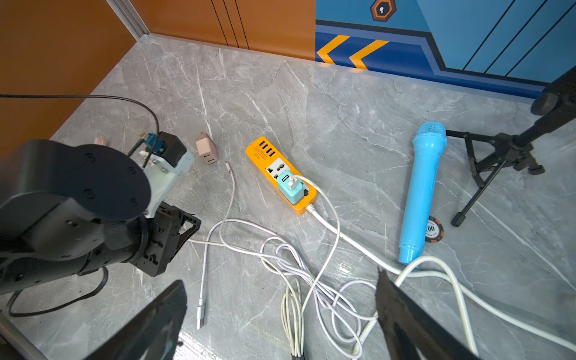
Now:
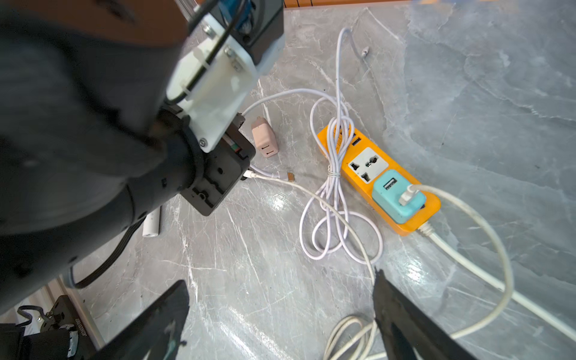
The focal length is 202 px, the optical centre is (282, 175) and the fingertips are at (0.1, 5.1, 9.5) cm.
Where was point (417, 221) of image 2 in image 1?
[304, 202]
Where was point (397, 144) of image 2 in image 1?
[299, 156]
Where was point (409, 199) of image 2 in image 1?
[292, 184]
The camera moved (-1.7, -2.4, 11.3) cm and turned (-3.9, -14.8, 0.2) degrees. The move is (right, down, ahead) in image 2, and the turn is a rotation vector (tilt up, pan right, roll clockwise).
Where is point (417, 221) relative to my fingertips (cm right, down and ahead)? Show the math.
In image 1: (304, 202)
Lens distortion: small
With the camera's turn undone = (304, 202) rotated by (3.9, 14.8, -0.2) degrees = (359, 189)
Parallax in x = 359 − 417 = -58 px
Pixels from centre = 359 − 282 = 77 px
Depth = (focal length × move right − pixels from centre × move ahead) ÷ parallax = (202 × (-1.7) − 77 × 11.3) ÷ (-58) = (-343.4 − 870.1) ÷ (-58) = -1213.5 ÷ (-58) = 20.9 cm
Right of the camera ≈ 14.1 cm
Down from the camera ≈ 4.4 cm
From the fingertips = (right, down, depth) − fingertips = (14.1, 4.4, 20.9) − (0.1, 5.1, 9.5) = (14.0, -0.7, 11.4) cm
Would the fingertips close on that exact spot? no
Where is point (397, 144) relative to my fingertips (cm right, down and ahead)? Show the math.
In image 1: (299, 156)
Lens distortion: small
With the camera's turn undone = (299, 156) rotated by (3.9, 14.8, -0.2) degrees = (354, 140)
Parallax in x = 354 − 397 = -43 px
Pixels from centre = 354 − 282 = 72 px
Depth = (focal length × move right − pixels from centre × move ahead) ÷ parallax = (202 × (-1.7) − 72 × 11.3) ÷ (-43) = (-343.4 − 813.6) ÷ (-43) = -1157 ÷ (-43) = 26.9 cm
Right of the camera ≈ 15.4 cm
Down from the camera ≈ -4.0 cm
From the fingertips = (right, down, depth) − fingertips = (15.4, -4.0, 26.9) − (0.1, 5.1, 9.5) = (15.3, -9.1, 17.4) cm
Would the fingertips close on that exact spot? no
